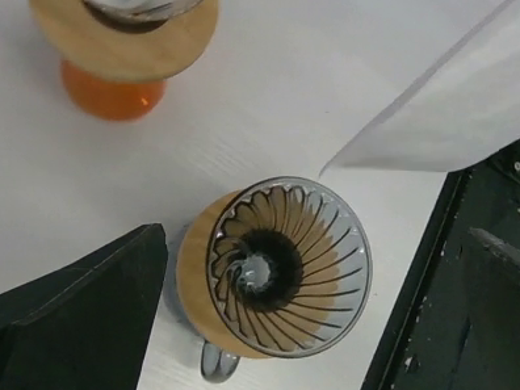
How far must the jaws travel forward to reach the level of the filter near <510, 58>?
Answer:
0.042 meters
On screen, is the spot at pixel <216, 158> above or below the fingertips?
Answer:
above
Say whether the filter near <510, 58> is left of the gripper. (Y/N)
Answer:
N
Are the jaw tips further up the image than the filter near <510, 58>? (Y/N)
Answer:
N
